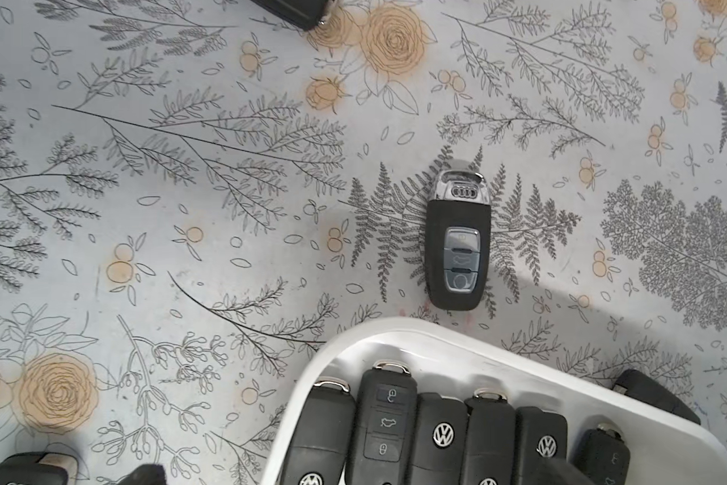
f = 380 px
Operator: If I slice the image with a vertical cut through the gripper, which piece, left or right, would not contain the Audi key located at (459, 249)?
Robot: left
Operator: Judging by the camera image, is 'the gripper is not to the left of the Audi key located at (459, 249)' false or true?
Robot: false
